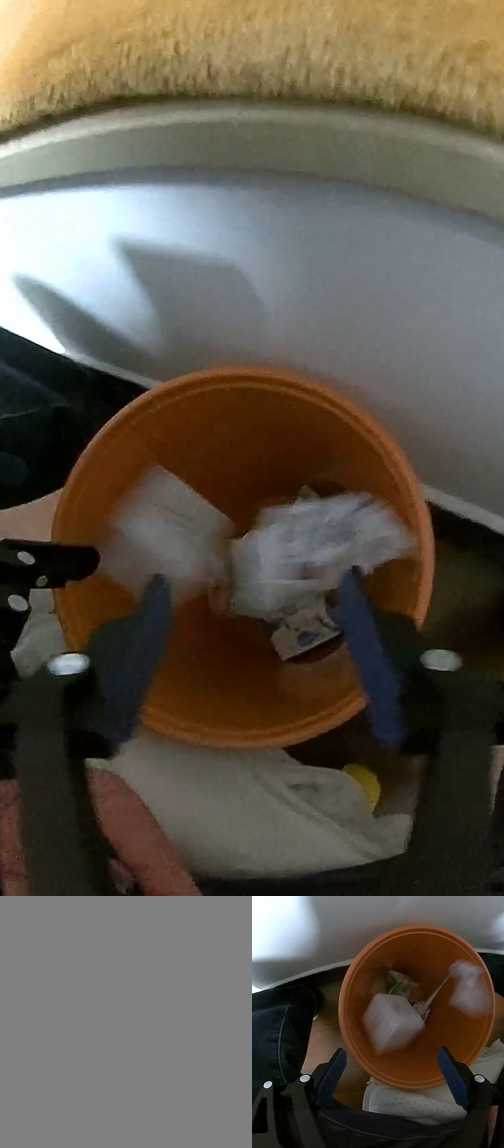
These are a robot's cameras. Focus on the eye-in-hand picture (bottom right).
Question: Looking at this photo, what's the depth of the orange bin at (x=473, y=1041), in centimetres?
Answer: 21cm.

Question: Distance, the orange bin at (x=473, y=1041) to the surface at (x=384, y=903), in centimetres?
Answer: 25cm.

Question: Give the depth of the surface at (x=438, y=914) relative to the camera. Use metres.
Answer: 0.14m.

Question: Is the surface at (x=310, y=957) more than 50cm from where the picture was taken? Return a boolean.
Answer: False

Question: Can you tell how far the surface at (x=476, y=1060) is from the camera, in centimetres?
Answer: 22cm.

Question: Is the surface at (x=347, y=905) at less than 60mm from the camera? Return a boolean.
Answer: False

